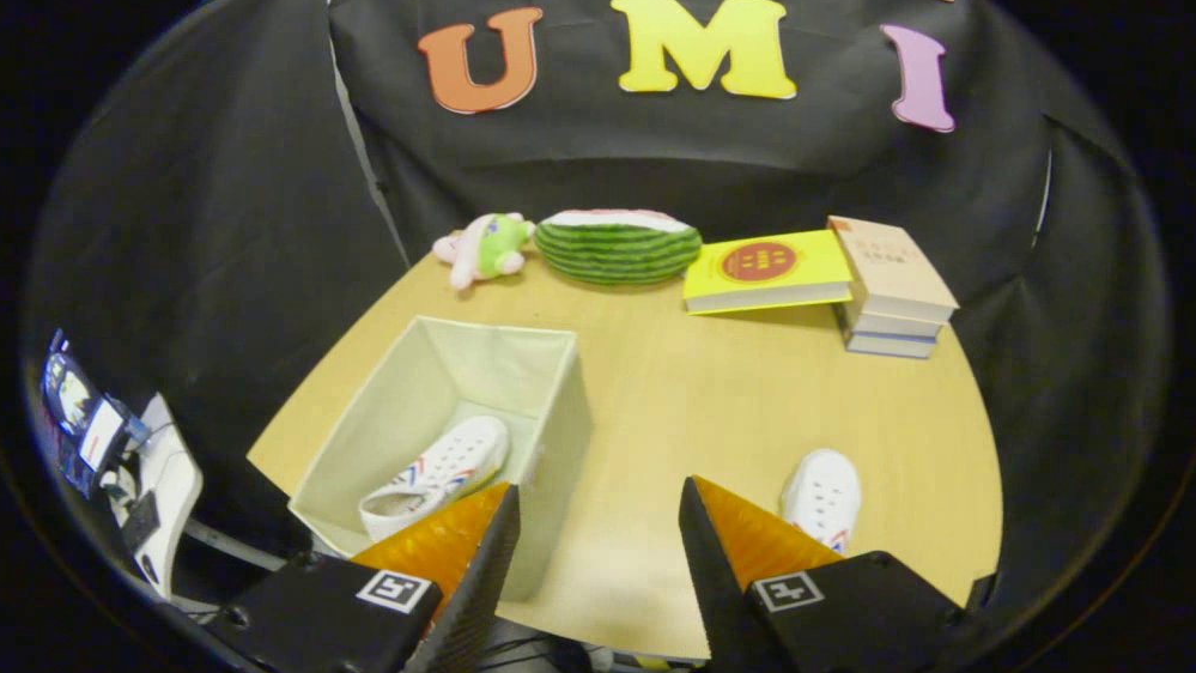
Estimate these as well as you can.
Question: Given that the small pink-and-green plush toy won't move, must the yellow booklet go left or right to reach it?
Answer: left

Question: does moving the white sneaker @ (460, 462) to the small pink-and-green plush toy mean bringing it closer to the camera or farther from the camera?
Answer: farther

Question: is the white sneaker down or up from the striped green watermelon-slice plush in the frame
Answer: down

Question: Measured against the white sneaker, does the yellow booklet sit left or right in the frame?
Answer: right

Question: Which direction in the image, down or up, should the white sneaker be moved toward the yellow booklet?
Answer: up

